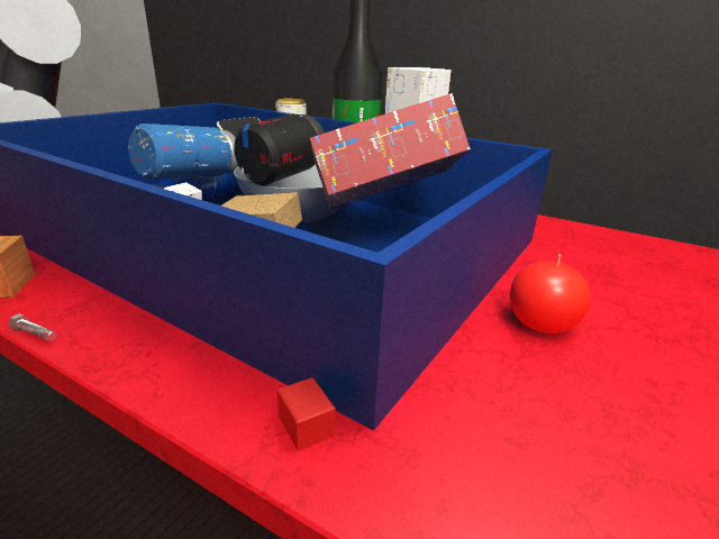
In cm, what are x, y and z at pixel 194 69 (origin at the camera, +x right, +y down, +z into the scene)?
(-44.9, -54.7, 121.3)

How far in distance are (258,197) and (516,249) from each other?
298mm

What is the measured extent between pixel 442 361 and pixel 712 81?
69.2cm

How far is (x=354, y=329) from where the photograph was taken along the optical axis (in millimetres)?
265

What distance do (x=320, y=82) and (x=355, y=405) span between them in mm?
915

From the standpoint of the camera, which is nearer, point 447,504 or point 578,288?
point 447,504

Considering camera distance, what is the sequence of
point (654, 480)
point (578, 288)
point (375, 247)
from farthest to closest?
point (375, 247)
point (578, 288)
point (654, 480)

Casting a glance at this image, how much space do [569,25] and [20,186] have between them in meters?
0.835

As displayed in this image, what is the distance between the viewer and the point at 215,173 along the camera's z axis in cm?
58.7

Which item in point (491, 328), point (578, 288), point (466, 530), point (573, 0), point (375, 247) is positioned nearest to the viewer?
point (466, 530)

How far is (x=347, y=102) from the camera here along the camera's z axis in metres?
0.671

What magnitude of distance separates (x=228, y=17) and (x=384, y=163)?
893 millimetres

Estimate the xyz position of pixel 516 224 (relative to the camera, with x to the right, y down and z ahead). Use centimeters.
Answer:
(16.9, -4.9, 48.0)

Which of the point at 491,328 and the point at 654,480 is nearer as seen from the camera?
the point at 654,480

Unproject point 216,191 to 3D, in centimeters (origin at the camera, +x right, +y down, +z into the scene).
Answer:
(-21.8, -11.9, 67.5)

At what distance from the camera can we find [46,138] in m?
0.602

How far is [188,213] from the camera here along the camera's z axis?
31.6cm

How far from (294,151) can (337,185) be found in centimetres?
11.5

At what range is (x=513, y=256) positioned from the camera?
519 millimetres

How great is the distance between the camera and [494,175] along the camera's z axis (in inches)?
22.66

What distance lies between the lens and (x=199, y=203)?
1.025ft

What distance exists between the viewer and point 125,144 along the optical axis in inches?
27.31
